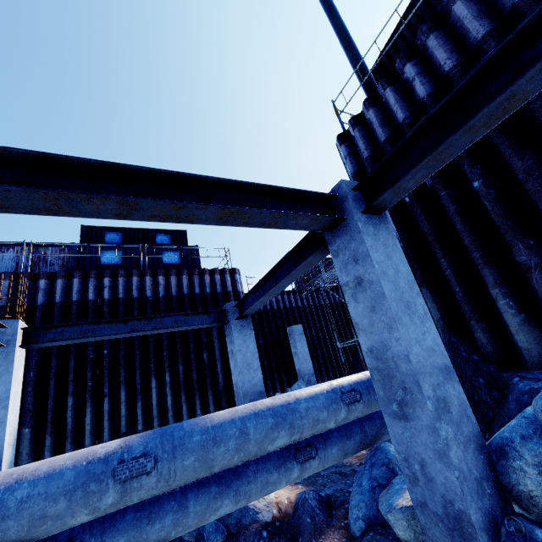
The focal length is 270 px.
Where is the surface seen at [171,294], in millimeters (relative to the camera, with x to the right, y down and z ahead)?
(-4289, 1004, 11680)

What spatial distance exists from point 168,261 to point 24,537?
1309cm

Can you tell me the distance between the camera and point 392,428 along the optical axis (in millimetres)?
2914

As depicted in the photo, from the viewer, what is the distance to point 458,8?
446 centimetres

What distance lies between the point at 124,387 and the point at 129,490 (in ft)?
25.6

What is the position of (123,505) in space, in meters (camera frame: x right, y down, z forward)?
(-1.60, 2.54, 2.94)

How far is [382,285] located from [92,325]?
6.30m

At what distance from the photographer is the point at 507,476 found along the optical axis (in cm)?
249

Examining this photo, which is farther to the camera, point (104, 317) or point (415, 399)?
point (104, 317)

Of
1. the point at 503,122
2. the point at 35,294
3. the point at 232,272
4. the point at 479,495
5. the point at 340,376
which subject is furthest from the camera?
the point at 340,376

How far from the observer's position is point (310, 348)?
18094mm

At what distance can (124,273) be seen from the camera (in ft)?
37.0

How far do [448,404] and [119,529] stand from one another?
3.94m

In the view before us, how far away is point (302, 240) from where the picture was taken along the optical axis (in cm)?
458

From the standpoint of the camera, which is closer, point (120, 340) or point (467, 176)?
point (467, 176)

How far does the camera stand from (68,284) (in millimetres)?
10289

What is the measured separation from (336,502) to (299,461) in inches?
57.0

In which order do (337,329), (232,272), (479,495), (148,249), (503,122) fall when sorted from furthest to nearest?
(337,329)
(148,249)
(232,272)
(503,122)
(479,495)

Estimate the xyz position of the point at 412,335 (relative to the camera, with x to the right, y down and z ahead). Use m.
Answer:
(1.49, 0.68, 2.86)

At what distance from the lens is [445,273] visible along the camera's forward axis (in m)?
4.73

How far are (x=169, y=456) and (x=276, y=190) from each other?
336 cm

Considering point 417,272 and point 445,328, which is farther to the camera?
point 417,272

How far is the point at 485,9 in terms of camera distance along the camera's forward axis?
4242 millimetres
